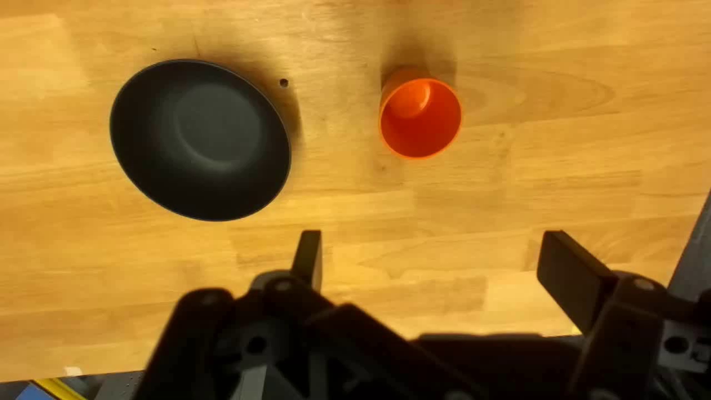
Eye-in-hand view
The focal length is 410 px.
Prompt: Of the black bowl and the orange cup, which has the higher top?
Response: The orange cup

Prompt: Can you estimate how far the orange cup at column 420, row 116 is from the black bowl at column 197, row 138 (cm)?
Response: 25.0 cm

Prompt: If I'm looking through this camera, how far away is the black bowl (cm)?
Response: 45.9 cm

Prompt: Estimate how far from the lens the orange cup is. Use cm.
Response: 44.6 cm

